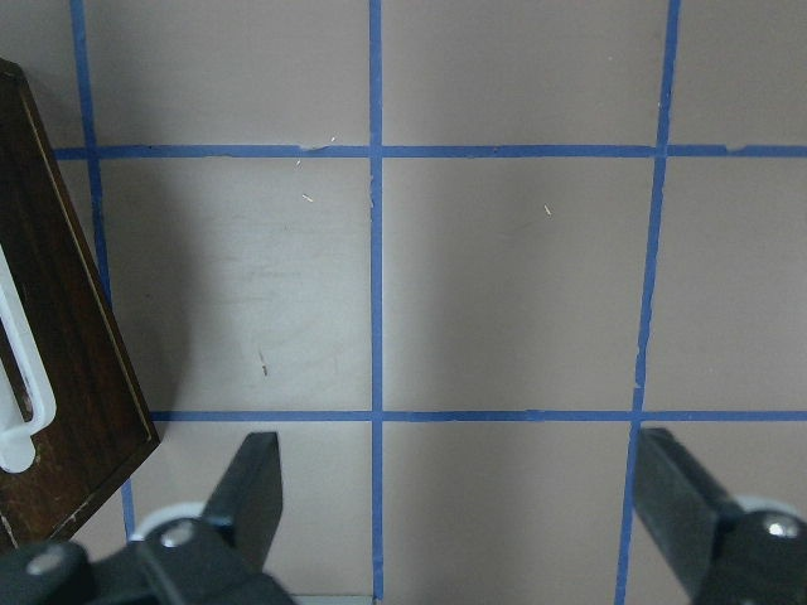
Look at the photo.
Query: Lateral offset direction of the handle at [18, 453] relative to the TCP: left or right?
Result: It's left for the handle at [18, 453].
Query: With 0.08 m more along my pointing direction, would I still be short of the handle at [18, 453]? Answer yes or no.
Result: yes
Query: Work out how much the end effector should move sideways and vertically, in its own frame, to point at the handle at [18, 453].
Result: Go 0.260 m left and 0.097 m down.
